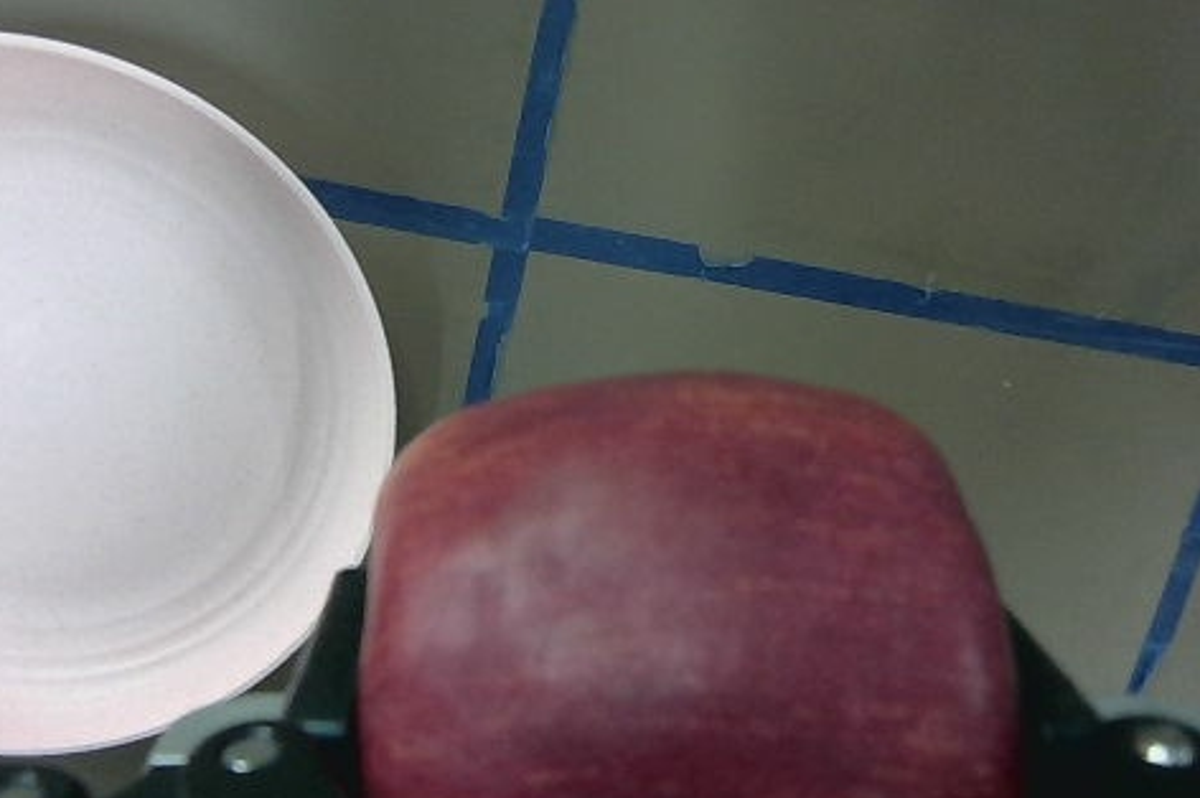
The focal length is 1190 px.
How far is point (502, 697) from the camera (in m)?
0.12
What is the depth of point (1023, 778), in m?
0.12
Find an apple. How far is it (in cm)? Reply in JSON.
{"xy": [690, 672], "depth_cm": 11.5}
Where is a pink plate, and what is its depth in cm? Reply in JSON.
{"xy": [69, 379], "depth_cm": 33.1}
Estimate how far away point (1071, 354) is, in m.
0.37
